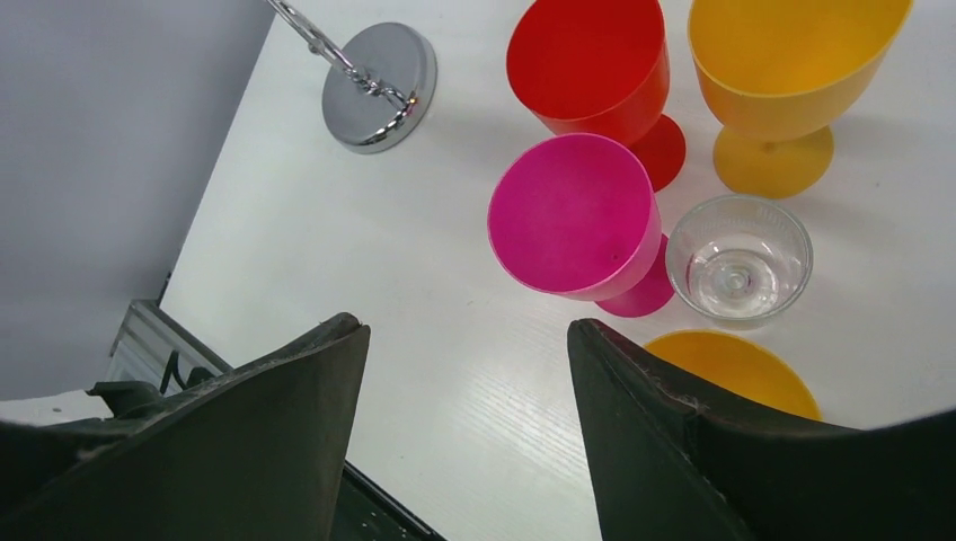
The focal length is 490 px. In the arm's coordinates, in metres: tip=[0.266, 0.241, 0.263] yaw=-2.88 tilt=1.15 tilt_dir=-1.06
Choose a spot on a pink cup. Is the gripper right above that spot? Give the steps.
Pink cup: at (578, 241)
Where the gripper would land: (632, 356)
Gap right in the picture ≈ -0.013 m
Gap up in the picture ≈ 0.071 m
Picture right, in the arm's axes = (cos(yaw), sin(yaw)) = (cos(-2.88), sin(-2.88)) = (-0.966, -0.259)
Picture up, in the arm's axes = (-sin(yaw), cos(yaw)) = (0.259, -0.966)
Move = gap right × picture right + gap up × picture up = -0.013 × (-0.966, -0.259) + 0.071 × (0.259, -0.966) = (0.031, -0.065) m
Target = tip + move = (0.266, 0.241) + (0.031, -0.065) = (0.297, 0.176) m
Length of the move = √(0.031² + (-0.065)²) = 0.072 m
Lined up (within 0.02 m)? 0.072 ≥ 0.02, so no
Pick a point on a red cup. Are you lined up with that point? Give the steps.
Red cup: at (589, 68)
Where the gripper would land: (632, 356)
Gap right in the picture ≈ 0.014 m (as if seen from straight overhead; perspective puts the point's pixel left of the landing spot)
Gap up in the picture ≈ 0.154 m
Picture right, in the arm's axes = (cos(yaw), sin(yaw)) = (cos(-2.88), sin(-2.88)) = (-0.966, -0.259)
Picture up, in the arm's axes = (-sin(yaw), cos(yaw)) = (0.259, -0.966)
Move = gap right × picture right + gap up × picture up = 0.014 × (-0.966, -0.259) + 0.154 × (0.259, -0.966) = (0.026, -0.152) m
Target = tip + move = (0.266, 0.241) + (0.026, -0.152) = (0.292, 0.089) m
Length of the move = √(0.026² + (-0.152)²) = 0.154 m
Lined up (within 0.02 m)? 0.154 ≥ 0.02, so no
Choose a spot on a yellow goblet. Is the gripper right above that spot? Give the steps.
Yellow goblet: at (788, 53)
Where the gripper would land: (632, 356)
Gap right in the picture ≈ 0.113 m
Gap up in the picture ≈ 0.156 m
Picture right, in the arm's axes = (cos(yaw), sin(yaw)) = (cos(-2.88), sin(-2.88)) = (-0.966, -0.259)
Picture up, in the arm's axes = (-sin(yaw), cos(yaw)) = (0.259, -0.966)
Move = gap right × picture right + gap up × picture up = 0.113 × (-0.966, -0.259) + 0.156 × (0.259, -0.966) = (-0.069, -0.180) m
Target = tip + move = (0.266, 0.241) + (-0.069, -0.180) = (0.197, 0.061) m
Length of the move = √((-0.069)² + (-0.180)²) = 0.193 m
Lined up (within 0.02 m)? 0.193 ≥ 0.02, so no
